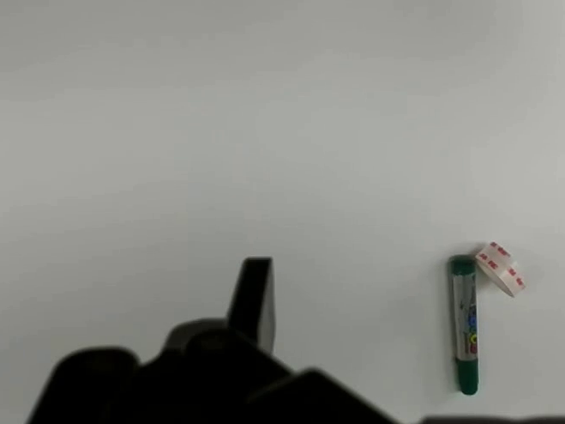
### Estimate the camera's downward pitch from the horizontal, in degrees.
~77°

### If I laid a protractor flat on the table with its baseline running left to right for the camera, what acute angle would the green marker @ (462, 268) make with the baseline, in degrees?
~83°

